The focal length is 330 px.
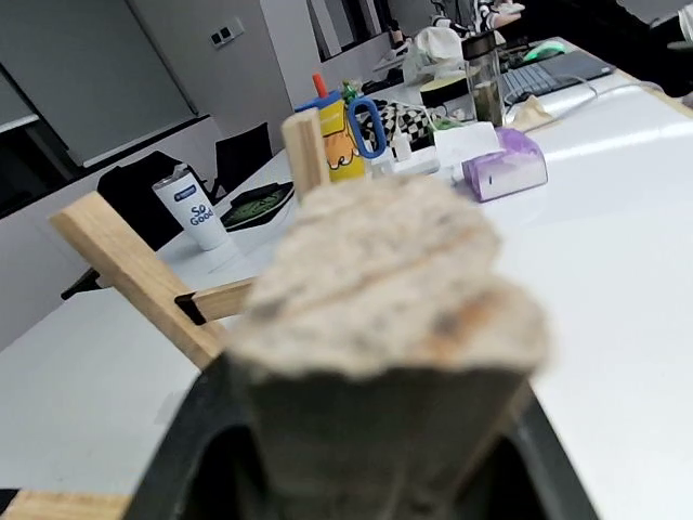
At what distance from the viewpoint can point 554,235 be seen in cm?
38.0

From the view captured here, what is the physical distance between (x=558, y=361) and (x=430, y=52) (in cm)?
147.2

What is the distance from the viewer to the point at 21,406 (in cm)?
43.0

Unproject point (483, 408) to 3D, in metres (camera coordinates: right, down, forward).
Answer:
(0.019, 0.020, 0.048)

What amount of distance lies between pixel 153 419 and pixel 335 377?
37.6 cm

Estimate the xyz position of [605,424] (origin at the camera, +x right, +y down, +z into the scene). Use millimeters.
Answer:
(163, 96, 212)

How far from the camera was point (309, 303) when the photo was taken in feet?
0.172

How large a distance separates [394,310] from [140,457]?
0.361m

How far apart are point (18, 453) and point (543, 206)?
0.686 meters

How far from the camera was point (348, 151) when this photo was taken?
22.22 inches

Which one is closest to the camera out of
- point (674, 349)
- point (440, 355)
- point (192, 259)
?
point (440, 355)

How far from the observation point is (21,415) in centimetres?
41.3

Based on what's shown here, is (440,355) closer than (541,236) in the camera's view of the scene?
Yes

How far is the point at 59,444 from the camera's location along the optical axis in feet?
1.143

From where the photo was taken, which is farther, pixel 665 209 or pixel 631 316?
pixel 665 209

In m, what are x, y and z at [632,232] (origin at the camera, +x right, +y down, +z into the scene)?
(0.292, -0.045, 0.343)

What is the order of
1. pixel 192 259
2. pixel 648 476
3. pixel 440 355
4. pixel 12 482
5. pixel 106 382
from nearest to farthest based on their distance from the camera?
pixel 440 355 → pixel 648 476 → pixel 12 482 → pixel 106 382 → pixel 192 259

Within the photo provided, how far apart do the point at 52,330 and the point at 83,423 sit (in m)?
0.341

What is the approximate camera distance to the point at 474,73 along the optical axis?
65.4 centimetres

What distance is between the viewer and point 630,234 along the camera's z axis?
343 millimetres

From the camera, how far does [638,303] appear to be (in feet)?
0.902

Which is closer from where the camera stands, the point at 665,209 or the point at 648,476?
the point at 648,476

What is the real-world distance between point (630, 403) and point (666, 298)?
0.113 m
